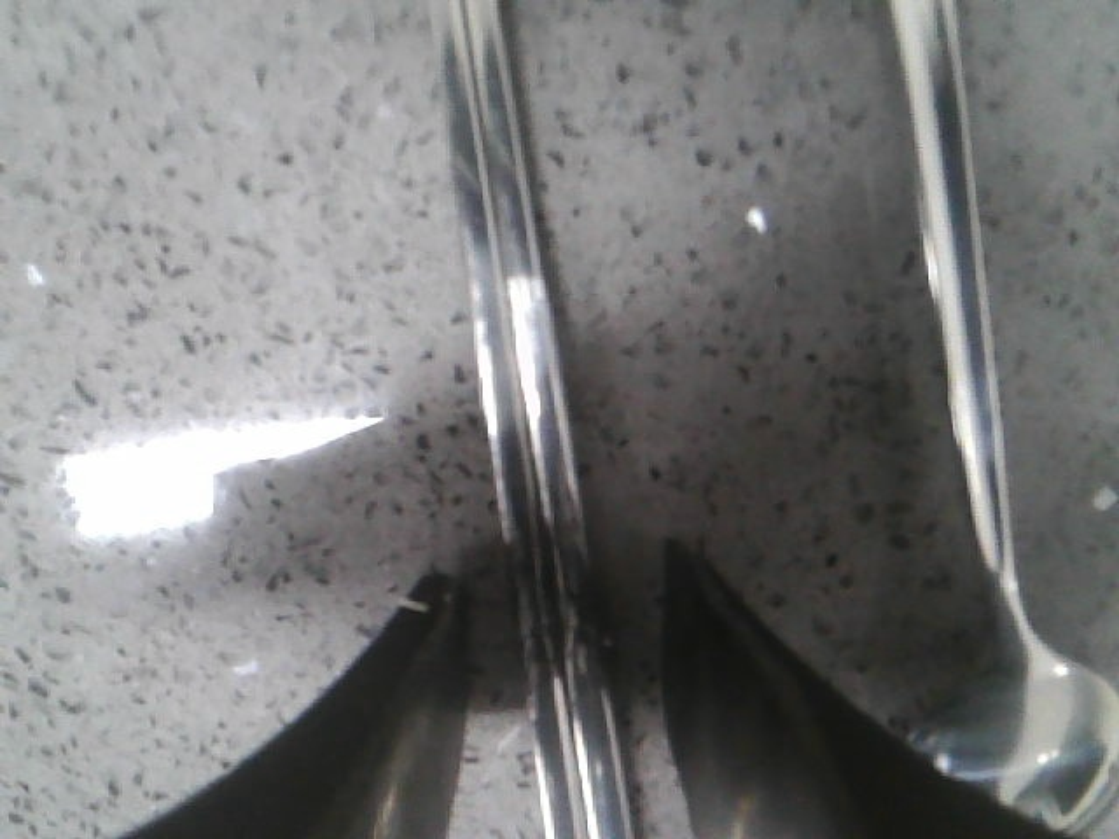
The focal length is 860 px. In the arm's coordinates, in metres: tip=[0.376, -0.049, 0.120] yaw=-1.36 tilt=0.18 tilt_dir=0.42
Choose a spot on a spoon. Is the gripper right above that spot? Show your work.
Spoon: at (1032, 733)
Going straight down, the gripper lands at: (577, 614)
Offset right in the image ≈ 0.066 m
Offset up in the image ≈ -0.020 m
Image right, in the arm's axes = (cos(yaw), sin(yaw)) = (cos(-1.36), sin(-1.36)) = (0.209, -0.978)
Image up, in the arm's axes = (-sin(yaw), cos(yaw)) = (0.978, 0.209)
Move = offset right · image right + offset up · image up = 0.066 · (0.209, -0.978) + (-0.020) · (0.978, 0.209) = (-0.006, -0.069) m
Target = tip + move = (0.376, -0.049) + (-0.006, -0.069) = (0.370, -0.118) m
Length of the move = √((-0.006)² + (-0.069)²) = 0.069 m
Lined up (within 0.02 m)? 0.069 ≥ 0.02, so no
